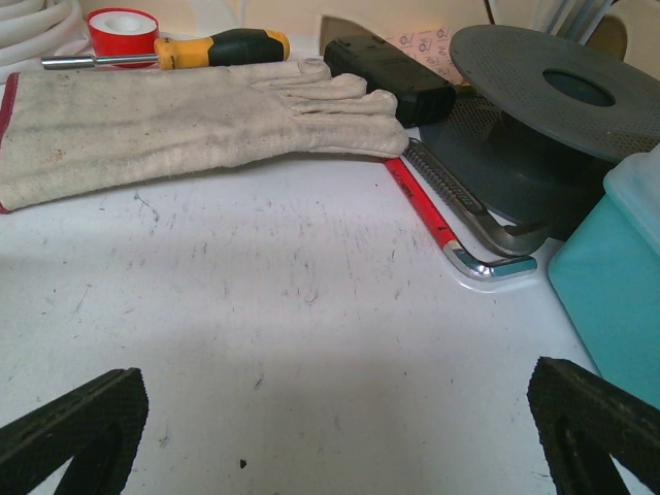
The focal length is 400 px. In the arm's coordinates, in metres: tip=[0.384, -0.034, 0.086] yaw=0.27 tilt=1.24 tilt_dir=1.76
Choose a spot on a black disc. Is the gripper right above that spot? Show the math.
Black disc: at (547, 84)
Where the gripper would land: (288, 470)
Gap right in the picture ≈ 0.142 m
Gap up in the picture ≈ 0.214 m
Picture right, in the arm's axes = (cos(yaw), sin(yaw)) = (cos(0.27), sin(0.27)) = (0.964, 0.267)
Picture up, in the arm's axes = (-sin(yaw), cos(yaw)) = (-0.267, 0.964)
Move = gap right · picture right + gap up · picture up = 0.142 · (0.964, 0.267) + 0.214 · (-0.267, 0.964) = (0.080, 0.244) m
Target = tip + move = (0.384, -0.034) + (0.080, 0.244) = (0.464, 0.210) m
Distance to move = √(0.080² + 0.244²) = 0.257 m
Lined up (within 0.02 m)? 0.257 ≥ 0.02, so no
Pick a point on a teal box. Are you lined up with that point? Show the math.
Teal box: at (620, 278)
Where the gripper would land: (288, 470)
Gap right in the picture ≈ 0.144 m
Gap up in the picture ≈ 0.076 m
Picture right, in the arm's axes = (cos(yaw), sin(yaw)) = (cos(0.27), sin(0.27)) = (0.964, 0.267)
Picture up, in the arm's axes = (-sin(yaw), cos(yaw)) = (-0.267, 0.964)
Move = gap right · picture right + gap up · picture up = 0.144 · (0.964, 0.267) + 0.076 · (-0.267, 0.964) = (0.119, 0.112) m
Target = tip + move = (0.384, -0.034) + (0.119, 0.112) = (0.503, 0.078) m
Distance to move = √(0.119² + 0.112²) = 0.163 m
Lined up (within 0.02 m)? 0.163 ≥ 0.02, so no
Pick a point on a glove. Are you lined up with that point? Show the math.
Glove: at (186, 119)
Where the gripper would land: (288, 470)
Gap right in the picture ≈ -0.079 m
Gap up in the picture ≈ 0.178 m
Picture right, in the arm's axes = (cos(yaw), sin(yaw)) = (cos(0.27), sin(0.27)) = (0.964, 0.267)
Picture up, in the arm's axes = (-sin(yaw), cos(yaw)) = (-0.267, 0.964)
Move = gap right · picture right + gap up · picture up = -0.079 · (0.964, 0.267) + 0.178 · (-0.267, 0.964) = (-0.124, 0.150) m
Target = tip + move = (0.384, -0.034) + (-0.124, 0.150) = (0.260, 0.116) m
Distance to move = √((-0.124)² + 0.150²) = 0.195 m
Lined up (within 0.02 m)? 0.195 ≥ 0.02, so no
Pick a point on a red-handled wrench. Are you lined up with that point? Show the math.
Red-handled wrench: at (427, 211)
Where the gripper would land: (288, 470)
Gap right in the picture ≈ 0.074 m
Gap up in the picture ≈ 0.148 m
Picture right, in the arm's axes = (cos(yaw), sin(yaw)) = (cos(0.27), sin(0.27)) = (0.964, 0.267)
Picture up, in the arm's axes = (-sin(yaw), cos(yaw)) = (-0.267, 0.964)
Move = gap right · picture right + gap up · picture up = 0.074 · (0.964, 0.267) + 0.148 · (-0.267, 0.964) = (0.032, 0.162) m
Target = tip + move = (0.384, -0.034) + (0.032, 0.162) = (0.416, 0.128) m
Distance to move = √(0.032² + 0.162²) = 0.165 m
Lined up (within 0.02 m)? 0.165 ≥ 0.02, so no
